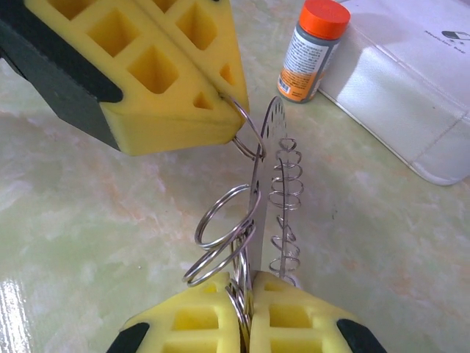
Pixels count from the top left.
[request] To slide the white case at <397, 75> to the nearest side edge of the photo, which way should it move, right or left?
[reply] Right
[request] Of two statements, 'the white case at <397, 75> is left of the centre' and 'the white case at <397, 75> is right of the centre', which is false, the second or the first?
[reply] The first
